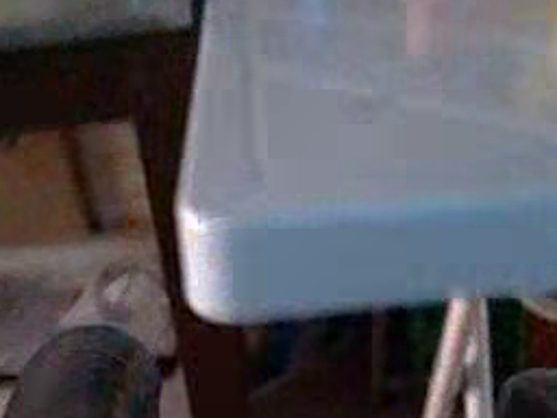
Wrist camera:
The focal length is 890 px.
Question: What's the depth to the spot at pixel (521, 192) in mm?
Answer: Approximately 299 millimetres

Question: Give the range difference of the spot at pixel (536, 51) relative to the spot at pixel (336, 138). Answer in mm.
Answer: Approximately 88 millimetres

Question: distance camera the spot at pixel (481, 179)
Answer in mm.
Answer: Approximately 312 millimetres

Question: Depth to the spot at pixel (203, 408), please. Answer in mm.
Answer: Approximately 899 millimetres

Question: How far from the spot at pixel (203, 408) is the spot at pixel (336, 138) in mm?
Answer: Approximately 593 millimetres

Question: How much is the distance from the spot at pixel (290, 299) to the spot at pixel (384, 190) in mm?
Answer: Approximately 50 millimetres

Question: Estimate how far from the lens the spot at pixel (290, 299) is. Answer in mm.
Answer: Approximately 302 millimetres

